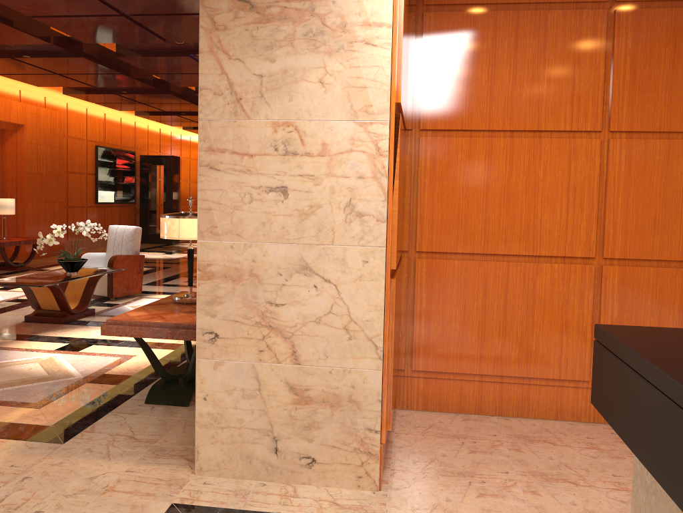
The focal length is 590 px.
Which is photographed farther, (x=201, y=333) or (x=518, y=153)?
(x=518, y=153)

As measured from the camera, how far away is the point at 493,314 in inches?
152

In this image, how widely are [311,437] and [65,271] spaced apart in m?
5.08

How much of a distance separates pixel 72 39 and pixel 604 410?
8.69 meters

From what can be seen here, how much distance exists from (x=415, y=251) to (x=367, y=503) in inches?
66.0

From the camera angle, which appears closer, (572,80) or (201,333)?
(201,333)

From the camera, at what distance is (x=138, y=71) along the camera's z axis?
9.78 m

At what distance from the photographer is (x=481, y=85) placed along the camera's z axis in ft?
12.5

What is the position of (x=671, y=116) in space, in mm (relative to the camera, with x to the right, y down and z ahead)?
(2048, -720, 3663)

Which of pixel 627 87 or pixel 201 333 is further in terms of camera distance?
pixel 627 87

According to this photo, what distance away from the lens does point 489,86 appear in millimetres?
3798

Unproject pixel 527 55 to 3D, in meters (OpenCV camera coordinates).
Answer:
(1.18, -1.13, 3.75)

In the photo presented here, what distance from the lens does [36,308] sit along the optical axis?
6.57 m

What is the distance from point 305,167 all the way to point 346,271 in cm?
54

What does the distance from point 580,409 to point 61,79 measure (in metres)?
9.42

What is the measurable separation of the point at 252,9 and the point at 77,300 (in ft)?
16.8

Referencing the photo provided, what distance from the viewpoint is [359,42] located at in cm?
279

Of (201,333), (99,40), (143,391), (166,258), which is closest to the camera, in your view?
(201,333)

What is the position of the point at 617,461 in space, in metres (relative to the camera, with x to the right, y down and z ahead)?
(1.54, 1.28, 3.29)

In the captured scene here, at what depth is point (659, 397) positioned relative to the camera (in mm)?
1010

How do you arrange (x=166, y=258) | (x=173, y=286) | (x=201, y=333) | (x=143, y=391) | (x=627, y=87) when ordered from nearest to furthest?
(x=201, y=333)
(x=627, y=87)
(x=143, y=391)
(x=173, y=286)
(x=166, y=258)

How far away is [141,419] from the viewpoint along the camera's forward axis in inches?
147

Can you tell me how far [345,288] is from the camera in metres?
2.86
